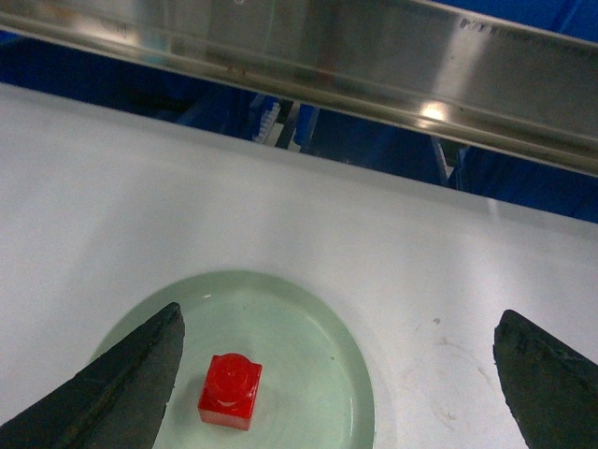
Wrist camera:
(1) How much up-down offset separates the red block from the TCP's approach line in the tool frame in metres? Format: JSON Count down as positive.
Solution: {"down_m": 0.109}
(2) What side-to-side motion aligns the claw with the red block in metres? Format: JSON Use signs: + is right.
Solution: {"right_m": -0.053}
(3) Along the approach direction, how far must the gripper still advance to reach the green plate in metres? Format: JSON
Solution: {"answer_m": 0.085}
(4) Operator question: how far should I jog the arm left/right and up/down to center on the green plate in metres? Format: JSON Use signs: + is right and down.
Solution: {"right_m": -0.005, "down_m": 0.155}
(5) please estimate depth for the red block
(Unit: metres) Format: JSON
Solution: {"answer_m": 0.203}
